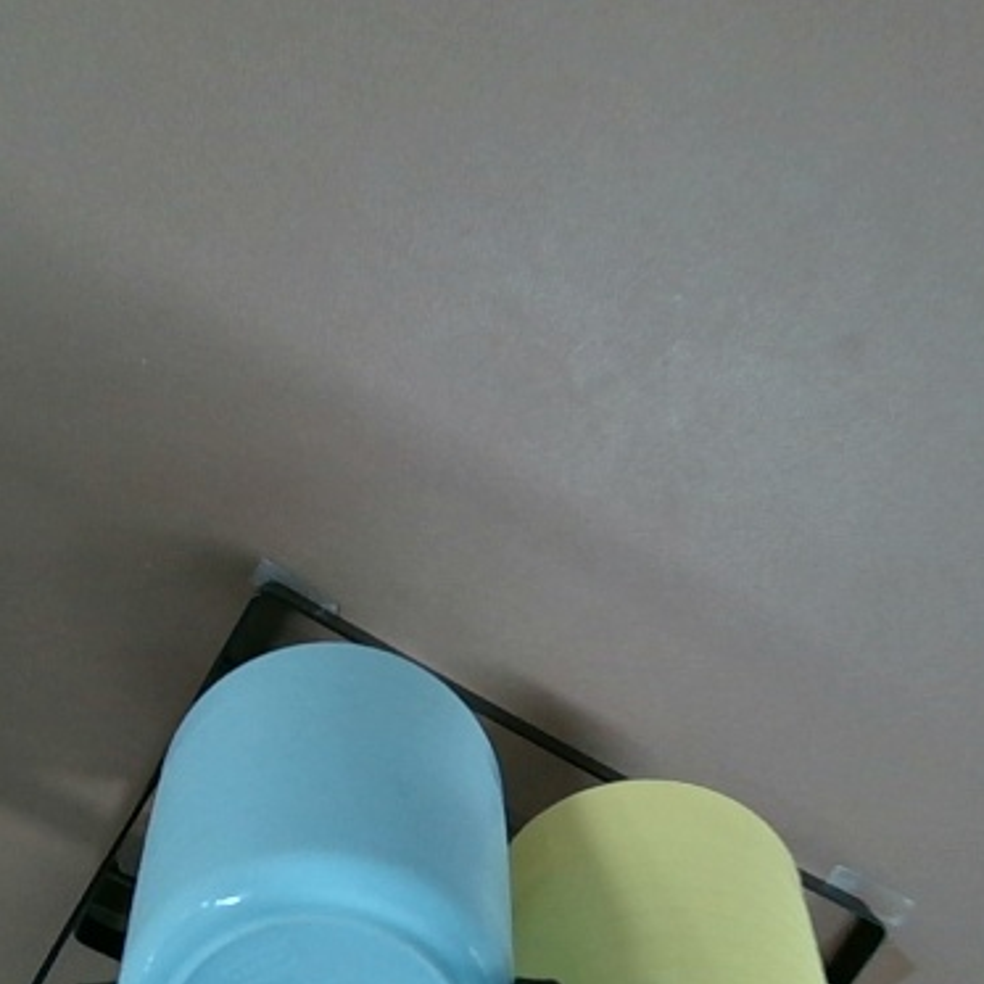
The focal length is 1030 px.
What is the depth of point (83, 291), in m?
0.284
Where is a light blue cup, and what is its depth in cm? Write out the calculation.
Location: (315, 961)
Edge pixels: (130, 919), (510, 933)
Span in pixels = √((510 - 130)² + (933 - 919)²) = 380 px
Actual span ≈ 5.6 cm
Distance from the camera = focal length · actual span / span in pixels = 1030 · 5.6 / 380 = 15.2 cm
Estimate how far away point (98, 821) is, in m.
0.326
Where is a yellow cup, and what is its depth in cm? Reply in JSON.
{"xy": [679, 961], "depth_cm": 20.1}
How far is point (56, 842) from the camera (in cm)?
32.7
